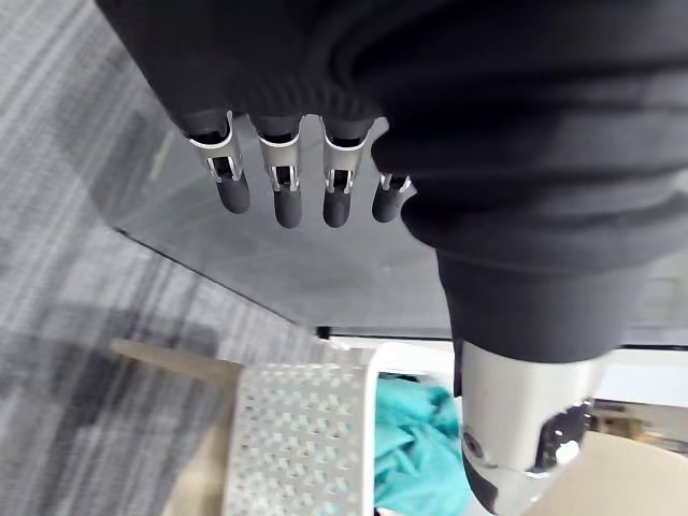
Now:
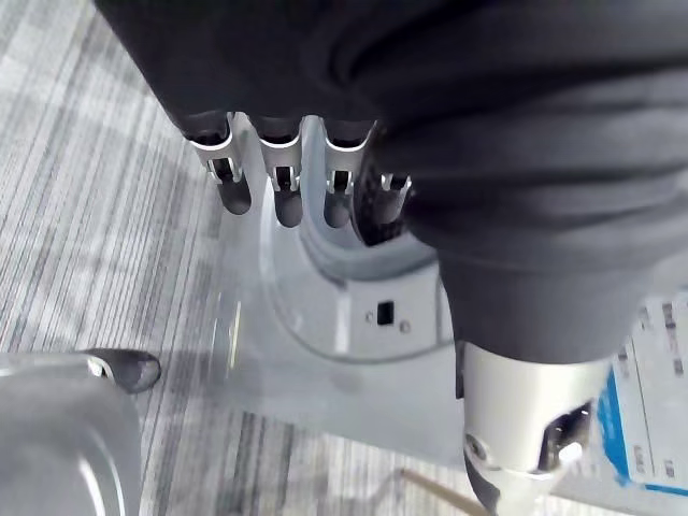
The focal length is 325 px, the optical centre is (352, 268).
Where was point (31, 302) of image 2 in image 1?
out of view
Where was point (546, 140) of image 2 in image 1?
on the gripper
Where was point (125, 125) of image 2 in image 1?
out of view
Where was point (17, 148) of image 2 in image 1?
out of view
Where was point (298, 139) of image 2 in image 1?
on the gripper
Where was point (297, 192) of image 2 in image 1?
on the gripper
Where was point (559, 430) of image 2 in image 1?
on the gripper
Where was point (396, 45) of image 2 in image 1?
on the gripper
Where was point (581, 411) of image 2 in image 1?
on the gripper
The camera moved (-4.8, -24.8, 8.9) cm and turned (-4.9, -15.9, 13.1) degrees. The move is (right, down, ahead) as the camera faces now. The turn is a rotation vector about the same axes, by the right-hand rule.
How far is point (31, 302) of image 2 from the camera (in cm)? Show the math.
In image 1: out of view, so can't triangulate
Estimated depth ≈ 44.4 cm
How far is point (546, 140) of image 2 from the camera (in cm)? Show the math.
In image 1: it moves with the camera, so can't triangulate
Estimated depth ≈ 4.7 cm
